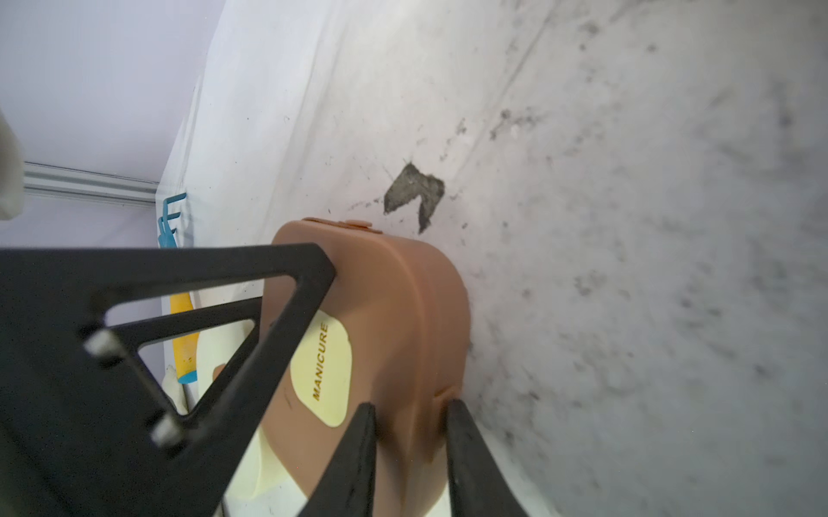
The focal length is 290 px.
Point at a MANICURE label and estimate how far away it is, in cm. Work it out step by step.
Location: (321, 371)
Opposite edges: (316, 415), (326, 314)
Span in the image = sqrt((326 - 316)^2 + (415 - 314)^2) = 101 px
Physical span ≈ 4.0 cm
Distance from the camera = focal length * physical span / span in the image = 290 * 4.0 / 101 = 11.5 cm
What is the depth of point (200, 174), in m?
0.330
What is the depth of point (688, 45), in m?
0.067
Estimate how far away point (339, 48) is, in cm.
15.8
